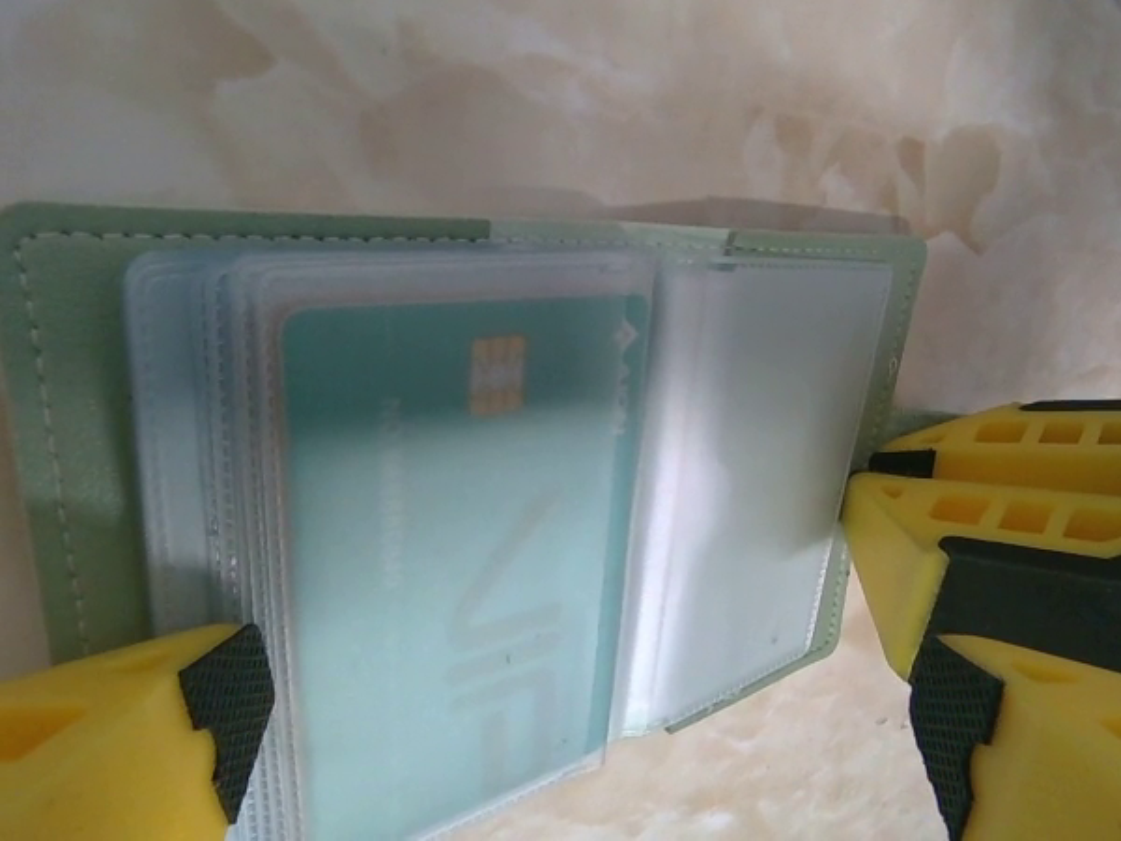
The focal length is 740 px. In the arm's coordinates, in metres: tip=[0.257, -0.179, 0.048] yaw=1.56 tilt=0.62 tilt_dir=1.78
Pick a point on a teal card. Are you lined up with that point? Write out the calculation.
Teal card: at (451, 542)
Spot straight below the gripper: (486, 565)
Gap right in the image ≈ -0.005 m
Gap up in the image ≈ 0.006 m
Image right, in the arm's axes = (cos(yaw), sin(yaw)) = (cos(1.56), sin(1.56)) = (0.011, 1.000)
Image up, in the arm's axes = (-sin(yaw), cos(yaw)) = (-1.000, 0.011)
Move = gap right × image right + gap up × image up = -0.005 × (0.011, 1.000) + 0.006 × (-1.000, 0.011) = (-0.006, -0.005) m
Goal = tip + move = (0.257, -0.179) + (-0.006, -0.005) = (0.251, -0.184) m
Distance to move = √((-0.006)² + (-0.005)²) = 0.008 m
Lined up (within 0.02 m)? 0.008 < 0.02, so yes
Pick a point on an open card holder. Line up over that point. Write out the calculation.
Open card holder: at (75, 413)
Spot straight below the gripper: (486, 565)
Gap right in the image ≈ -0.048 m
Gap up in the image ≈ 0.033 m
Image right, in the arm's axes = (cos(yaw), sin(yaw)) = (cos(1.56), sin(1.56)) = (0.011, 1.000)
Image up, in the arm's axes = (-sin(yaw), cos(yaw)) = (-1.000, 0.011)
Move = gap right × image right + gap up × image up = -0.048 × (0.011, 1.000) + 0.033 × (-1.000, 0.011) = (-0.034, -0.048) m
Goal = tip + move = (0.257, -0.179) + (-0.034, -0.048) = (0.223, -0.227) m
Distance to move = √((-0.034)² + (-0.048)²) = 0.059 m
Already lined up (within 0.02 m)? 0.059 ≥ 0.02, so no
